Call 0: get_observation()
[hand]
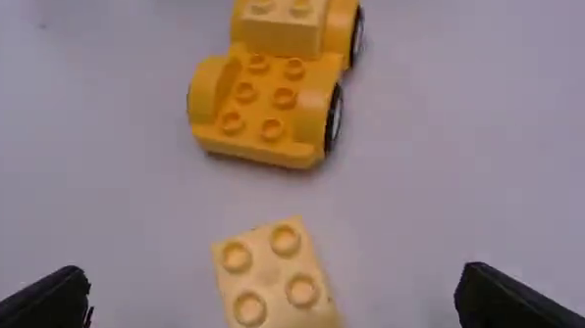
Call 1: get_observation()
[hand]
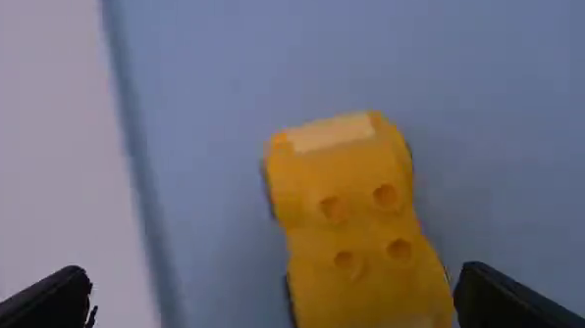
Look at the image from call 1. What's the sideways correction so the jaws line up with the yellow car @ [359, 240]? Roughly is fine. 1 in to the right
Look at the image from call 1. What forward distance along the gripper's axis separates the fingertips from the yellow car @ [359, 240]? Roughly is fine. 1 in
